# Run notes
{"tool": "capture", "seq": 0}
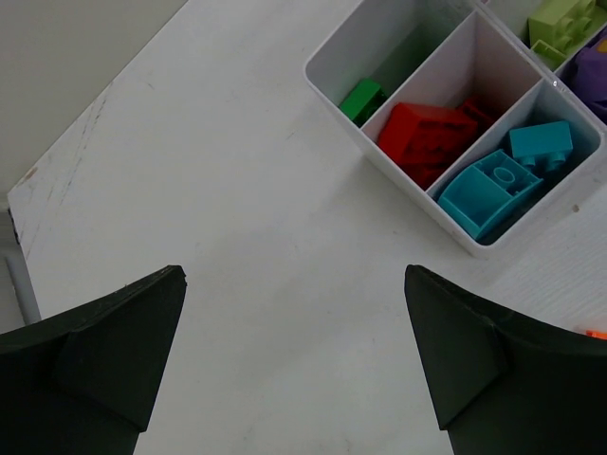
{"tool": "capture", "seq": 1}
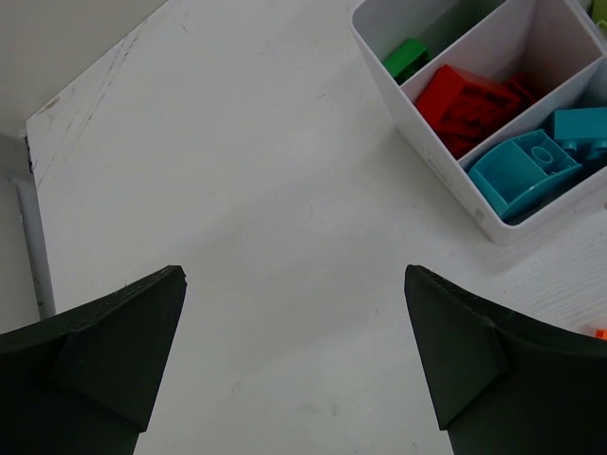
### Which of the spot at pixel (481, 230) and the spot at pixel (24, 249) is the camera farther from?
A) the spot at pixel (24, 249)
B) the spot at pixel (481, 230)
A)

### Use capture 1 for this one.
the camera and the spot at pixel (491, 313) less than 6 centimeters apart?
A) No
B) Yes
A)

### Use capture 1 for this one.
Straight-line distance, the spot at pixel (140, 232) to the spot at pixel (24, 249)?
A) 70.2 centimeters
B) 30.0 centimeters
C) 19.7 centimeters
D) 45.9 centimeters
B)

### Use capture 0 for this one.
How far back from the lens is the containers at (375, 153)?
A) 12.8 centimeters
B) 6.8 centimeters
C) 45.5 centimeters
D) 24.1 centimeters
D)

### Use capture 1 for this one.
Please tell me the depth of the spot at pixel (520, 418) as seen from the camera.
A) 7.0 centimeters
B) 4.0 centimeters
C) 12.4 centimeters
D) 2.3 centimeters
A)

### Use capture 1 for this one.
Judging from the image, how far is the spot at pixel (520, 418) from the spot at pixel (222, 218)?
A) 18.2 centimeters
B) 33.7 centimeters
B)

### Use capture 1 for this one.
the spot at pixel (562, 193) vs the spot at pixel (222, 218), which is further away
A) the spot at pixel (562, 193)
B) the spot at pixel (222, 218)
B)

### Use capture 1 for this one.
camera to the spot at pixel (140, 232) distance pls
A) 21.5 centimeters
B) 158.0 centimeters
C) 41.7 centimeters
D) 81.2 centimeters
C)

